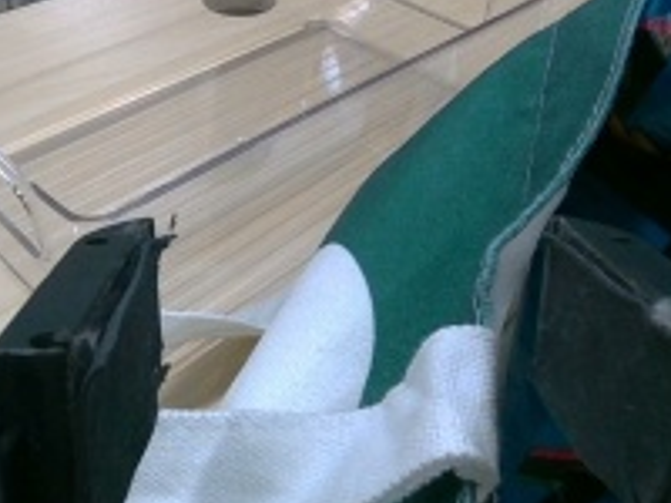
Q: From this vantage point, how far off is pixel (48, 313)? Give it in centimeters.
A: ~7 centimetres
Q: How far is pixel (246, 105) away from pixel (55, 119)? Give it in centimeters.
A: ~10 centimetres
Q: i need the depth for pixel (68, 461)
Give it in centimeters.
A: ~7 centimetres
